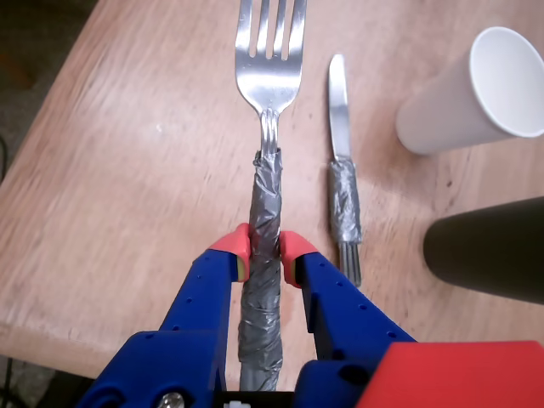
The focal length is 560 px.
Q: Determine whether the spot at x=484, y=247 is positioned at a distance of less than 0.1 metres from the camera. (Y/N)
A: N
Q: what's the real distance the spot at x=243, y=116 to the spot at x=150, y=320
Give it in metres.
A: ~0.135 metres
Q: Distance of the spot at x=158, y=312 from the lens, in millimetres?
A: ~309 millimetres
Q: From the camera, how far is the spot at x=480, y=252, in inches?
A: ~12.3 inches
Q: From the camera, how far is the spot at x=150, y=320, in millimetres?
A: ~307 millimetres
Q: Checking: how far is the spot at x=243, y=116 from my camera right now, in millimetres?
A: ~349 millimetres
